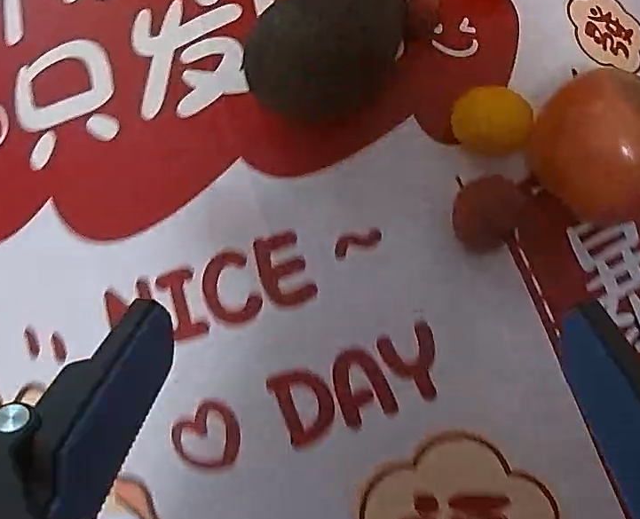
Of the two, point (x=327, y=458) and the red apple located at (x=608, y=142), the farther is point (x=327, y=458).
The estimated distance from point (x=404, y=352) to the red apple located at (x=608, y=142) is 11.7 cm.
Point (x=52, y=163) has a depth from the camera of 24.5 cm.
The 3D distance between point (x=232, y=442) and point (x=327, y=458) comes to 3.9 cm.
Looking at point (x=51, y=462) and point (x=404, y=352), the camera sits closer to point (x=51, y=462).
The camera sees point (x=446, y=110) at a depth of 24.5 cm.
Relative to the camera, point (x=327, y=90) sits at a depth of 20.9 cm.
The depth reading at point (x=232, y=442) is 21.6 cm.
